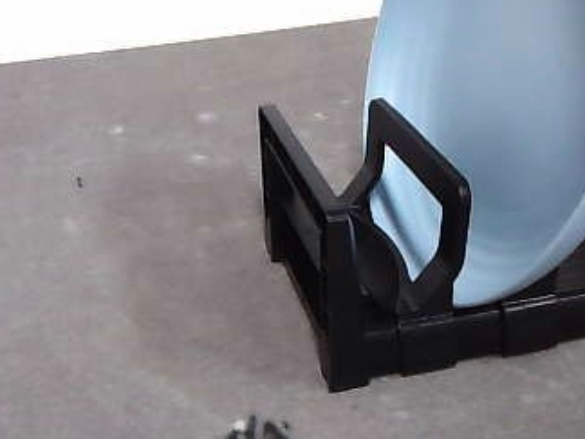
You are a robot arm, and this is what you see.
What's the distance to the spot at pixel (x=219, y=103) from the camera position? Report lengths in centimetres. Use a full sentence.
The spot at pixel (x=219, y=103) appears at a camera distance of 61.5 cm.
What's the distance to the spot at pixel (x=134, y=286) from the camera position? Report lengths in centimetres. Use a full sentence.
The spot at pixel (x=134, y=286) appears at a camera distance of 39.9 cm.
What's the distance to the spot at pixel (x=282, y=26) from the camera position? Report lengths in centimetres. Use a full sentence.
The spot at pixel (x=282, y=26) appears at a camera distance of 79.2 cm.
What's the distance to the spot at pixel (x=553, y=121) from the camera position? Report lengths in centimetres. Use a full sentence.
The spot at pixel (x=553, y=121) appears at a camera distance of 31.9 cm.
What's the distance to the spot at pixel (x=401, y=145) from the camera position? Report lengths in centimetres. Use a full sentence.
The spot at pixel (x=401, y=145) appears at a camera distance of 36.6 cm.
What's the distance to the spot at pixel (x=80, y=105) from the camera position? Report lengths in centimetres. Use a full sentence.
The spot at pixel (x=80, y=105) appears at a camera distance of 62.7 cm.
